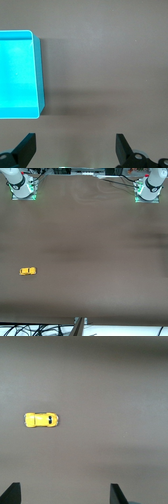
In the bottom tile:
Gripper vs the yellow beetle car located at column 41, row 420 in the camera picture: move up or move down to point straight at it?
It's up.
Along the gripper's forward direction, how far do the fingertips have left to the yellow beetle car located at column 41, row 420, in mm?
About 337 mm along the axis.
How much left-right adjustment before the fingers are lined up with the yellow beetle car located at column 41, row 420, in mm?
100 mm left, more or less.
